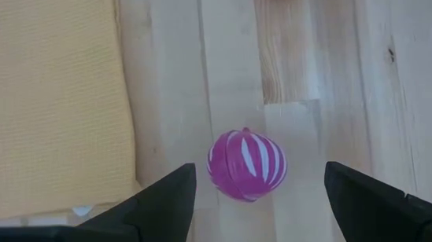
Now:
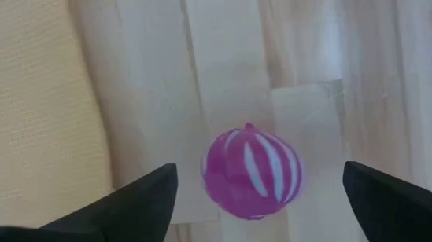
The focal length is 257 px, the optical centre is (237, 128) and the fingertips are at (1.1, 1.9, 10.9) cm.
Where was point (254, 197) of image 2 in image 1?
[248, 178]
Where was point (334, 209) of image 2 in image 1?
[311, 204]
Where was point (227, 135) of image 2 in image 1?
[228, 134]
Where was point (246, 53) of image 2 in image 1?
[247, 75]
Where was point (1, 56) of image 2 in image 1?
[62, 68]
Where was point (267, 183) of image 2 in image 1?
[257, 169]
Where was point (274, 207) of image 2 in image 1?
[262, 188]
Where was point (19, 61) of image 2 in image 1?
[75, 73]
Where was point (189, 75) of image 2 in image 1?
[202, 91]
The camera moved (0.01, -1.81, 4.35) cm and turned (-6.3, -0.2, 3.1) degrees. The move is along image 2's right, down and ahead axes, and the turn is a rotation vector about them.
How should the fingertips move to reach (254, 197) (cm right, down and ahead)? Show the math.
Same point in image 1: (248, 178)
Lens distortion: small
With the camera's turn undone = (248, 178) rotated by (6.3, 0.2, -3.1) degrees = (251, 149)
Parallax in y = 149 - 197 = -48 px
Pixels from centre = 149 - 128 = 21 px
Depth = (focal length × move down - pixels from centre × move ahead) / parallax = (257 × (-1.81) - 21 × 4.35) / (-48) = (-465.17 - 91.35) / (-48) = -556.52 / (-48) = 11.6 cm
Right of the camera = (x - centre x) × depth / focal length = (254 - 237) × 11.6 / 257 = 0.8 cm
Down from the camera = (y - centre y) × depth / focal length = (197 - 128) × 11.6 / 257 = 3.1 cm
Offset = (right, down, depth) - fingertips = (0.8, 3.1, 11.6) - (1.1, 1.9, 10.9) = (-0.3, 1.2, 0.7) cm
Between the fingers? maybe
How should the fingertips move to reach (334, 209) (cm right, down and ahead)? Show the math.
Same point in image 1: (311, 204)
Lens distortion: small
With the camera's turn undone = (311, 204) rotated by (6.3, 0.2, -3.1) degrees = (313, 170)
Parallax in y = 170 - 209 = -39 px
Pixels from centre = 170 - 128 = 42 px
Depth = (focal length × move down - pixels from centre × move ahead) / parallax = (257 × (-1.81) - 42 × 4.35) / (-39) = (-465.17 - 182.7) / (-39) = -647.87 / (-39) = 16.6 cm
Right of the camera = (x - centre x) × depth / focal length = (334 - 237) × 16.6 / 257 = 6.3 cm
Down from the camera = (y - centre y) × depth / focal length = (209 - 128) × 16.6 / 257 = 5.2 cm
Offset = (right, down, depth) - fingertips = (6.3, 5.2, 16.6) - (1.1, 1.9, 10.9) = (5.2, 3.3, 5.7) cm
Between the fingers? no
